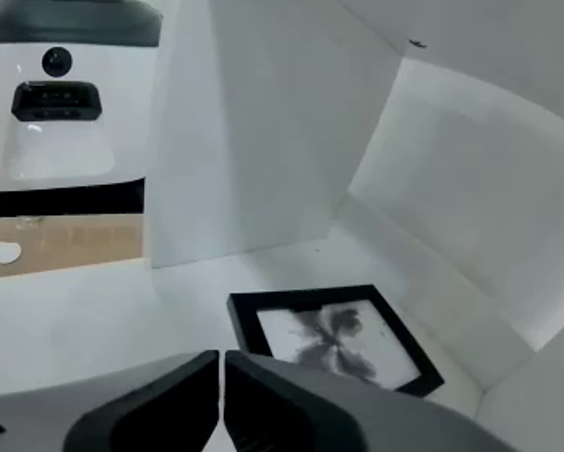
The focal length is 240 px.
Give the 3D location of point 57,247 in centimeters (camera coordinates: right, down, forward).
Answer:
(-29.9, 2.7, 24.5)

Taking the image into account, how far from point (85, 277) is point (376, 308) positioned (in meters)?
0.255

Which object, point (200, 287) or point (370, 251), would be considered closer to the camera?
point (200, 287)

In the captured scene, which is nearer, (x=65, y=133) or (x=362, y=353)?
(x=362, y=353)

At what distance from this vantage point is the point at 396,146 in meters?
0.263

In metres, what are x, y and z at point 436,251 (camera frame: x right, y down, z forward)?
(0.158, 0.025, 0.240)

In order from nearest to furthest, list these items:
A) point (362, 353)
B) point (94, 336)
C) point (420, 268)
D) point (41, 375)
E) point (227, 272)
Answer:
point (41, 375) → point (94, 336) → point (362, 353) → point (227, 272) → point (420, 268)

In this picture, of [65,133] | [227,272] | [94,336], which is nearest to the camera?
[94,336]

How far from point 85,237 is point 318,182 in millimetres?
321

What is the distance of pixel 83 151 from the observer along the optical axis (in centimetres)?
37.1

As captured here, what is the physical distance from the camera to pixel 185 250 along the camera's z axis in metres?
0.188

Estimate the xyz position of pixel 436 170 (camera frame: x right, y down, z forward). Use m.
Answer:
(0.157, -0.055, 0.237)

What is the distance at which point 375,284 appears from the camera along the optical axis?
0.260m

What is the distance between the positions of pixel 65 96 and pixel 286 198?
1.417 ft

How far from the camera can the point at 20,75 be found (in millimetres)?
227

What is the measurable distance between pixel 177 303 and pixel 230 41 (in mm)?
179

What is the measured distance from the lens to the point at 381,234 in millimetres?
273

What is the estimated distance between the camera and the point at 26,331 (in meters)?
0.098

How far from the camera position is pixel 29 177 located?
0.313 m

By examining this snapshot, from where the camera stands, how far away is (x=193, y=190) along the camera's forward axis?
6.33 inches

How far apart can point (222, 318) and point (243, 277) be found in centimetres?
4.8

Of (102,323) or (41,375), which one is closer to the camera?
(41,375)

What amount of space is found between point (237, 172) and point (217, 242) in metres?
0.065
